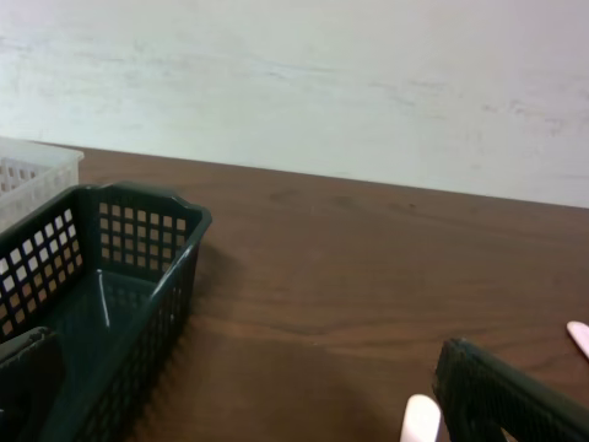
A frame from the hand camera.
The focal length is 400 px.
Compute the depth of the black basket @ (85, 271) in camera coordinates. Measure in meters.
0.363 m
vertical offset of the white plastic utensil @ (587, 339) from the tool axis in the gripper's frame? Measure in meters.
down 0.173 m
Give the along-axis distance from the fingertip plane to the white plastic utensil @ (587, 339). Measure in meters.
0.207 m
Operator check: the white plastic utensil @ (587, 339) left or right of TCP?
right
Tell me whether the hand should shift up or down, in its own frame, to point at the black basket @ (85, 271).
down
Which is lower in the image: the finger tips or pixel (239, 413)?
pixel (239, 413)
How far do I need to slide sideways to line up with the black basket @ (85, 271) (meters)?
left 0.149 m
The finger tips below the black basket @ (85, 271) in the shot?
yes
